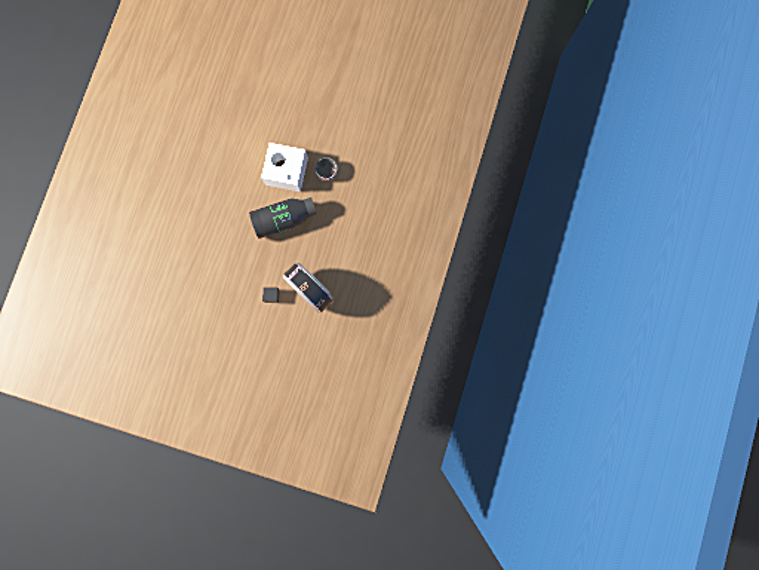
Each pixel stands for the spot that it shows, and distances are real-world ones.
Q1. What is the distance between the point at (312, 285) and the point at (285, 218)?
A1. 12.9 cm

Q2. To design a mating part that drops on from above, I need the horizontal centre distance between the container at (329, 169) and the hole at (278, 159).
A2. 7.7 cm

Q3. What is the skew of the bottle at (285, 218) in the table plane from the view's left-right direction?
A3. 19°

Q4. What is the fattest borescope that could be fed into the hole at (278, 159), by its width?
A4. 2.4 cm

